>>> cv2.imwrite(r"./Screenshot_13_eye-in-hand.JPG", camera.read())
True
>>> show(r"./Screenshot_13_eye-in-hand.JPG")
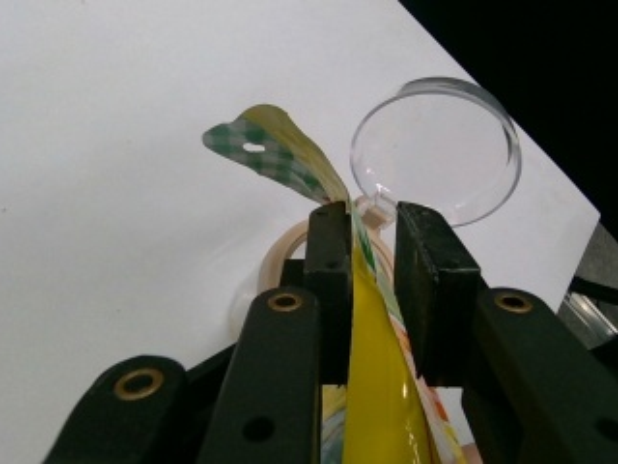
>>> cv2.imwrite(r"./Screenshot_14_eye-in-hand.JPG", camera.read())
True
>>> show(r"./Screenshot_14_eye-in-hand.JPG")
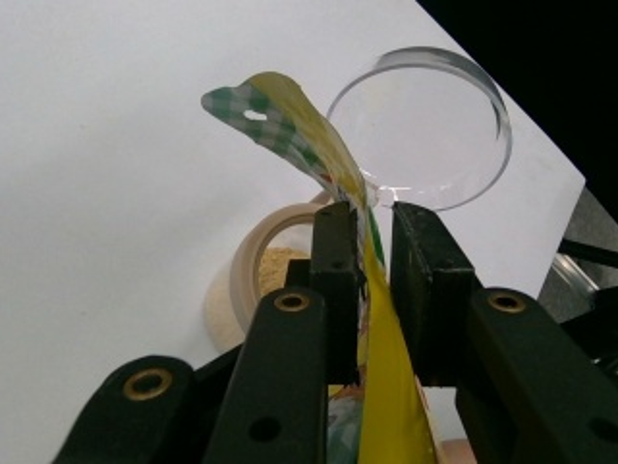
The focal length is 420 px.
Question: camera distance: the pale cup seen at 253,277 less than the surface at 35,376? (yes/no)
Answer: Yes

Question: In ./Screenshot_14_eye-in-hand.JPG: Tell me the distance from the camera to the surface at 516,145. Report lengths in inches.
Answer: 17.2 inches

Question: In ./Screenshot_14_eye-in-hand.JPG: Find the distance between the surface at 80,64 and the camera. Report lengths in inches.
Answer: 11.4 inches

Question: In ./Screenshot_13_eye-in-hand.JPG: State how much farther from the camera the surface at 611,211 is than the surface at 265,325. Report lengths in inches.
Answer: 35.8 inches

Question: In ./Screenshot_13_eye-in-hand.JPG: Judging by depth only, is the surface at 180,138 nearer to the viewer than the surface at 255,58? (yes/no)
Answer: Yes

